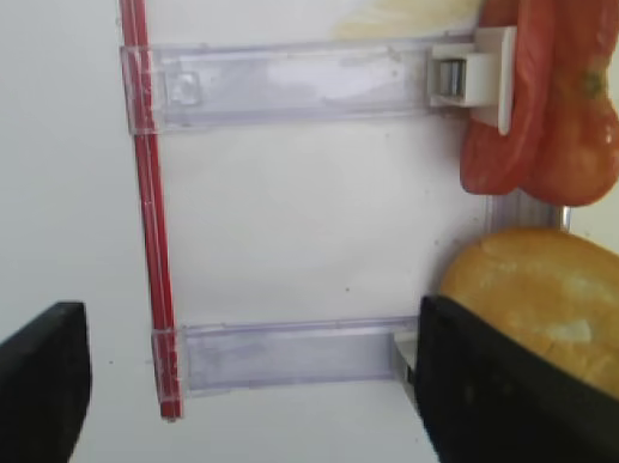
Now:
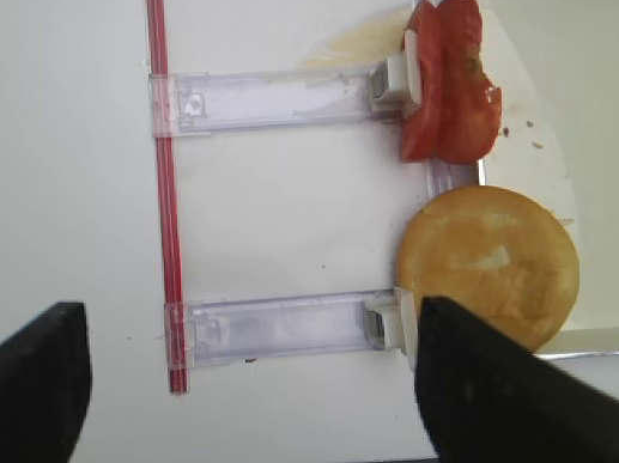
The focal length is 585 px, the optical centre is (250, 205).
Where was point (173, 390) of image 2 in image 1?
[165, 416]
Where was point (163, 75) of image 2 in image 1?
[141, 47]
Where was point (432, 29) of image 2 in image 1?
[543, 24]
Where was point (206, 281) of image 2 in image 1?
[200, 304]
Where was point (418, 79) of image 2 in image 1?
[510, 97]
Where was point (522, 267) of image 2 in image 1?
[607, 352]
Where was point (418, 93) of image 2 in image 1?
[507, 116]
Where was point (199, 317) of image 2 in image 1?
[194, 346]
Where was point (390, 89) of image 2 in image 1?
[468, 100]
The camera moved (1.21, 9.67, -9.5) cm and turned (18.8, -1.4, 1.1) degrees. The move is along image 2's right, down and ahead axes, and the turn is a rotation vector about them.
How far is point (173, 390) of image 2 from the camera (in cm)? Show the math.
In image 1: (165, 416)
Lens distortion: small
Corrected for the turn = (165, 416) rotated by (-18.8, 1.4, -1.1) degrees = (171, 673)
Parallax in y = 673 - 390 = 283 px
Pixels from centre = 673 - 205 = 468 px
Depth = (focal length × move down - pixels from centre × move ahead) / parallax = (585 × 9.67 - 468 × (-9.5)) / 283 = (5656.95 - (-4446)) / 283 = 10102.95 / 283 = 35.7 cm
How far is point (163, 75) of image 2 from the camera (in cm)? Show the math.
In image 1: (141, 47)
Lens distortion: small
Corrected for the turn = (141, 47) rotated by (-18.8, 1.4, -1.1) degrees = (158, 245)
Parallax in y = 245 - 75 = 170 px
Pixels from centre = 245 - 205 = 40 px
Depth = (focal length × move down - pixels from centre × move ahead) / parallax = (585 × 9.67 - 40 × (-9.5)) / 170 = (5656.95 - (-380)) / 170 = 6036.95 / 170 = 35.5 cm
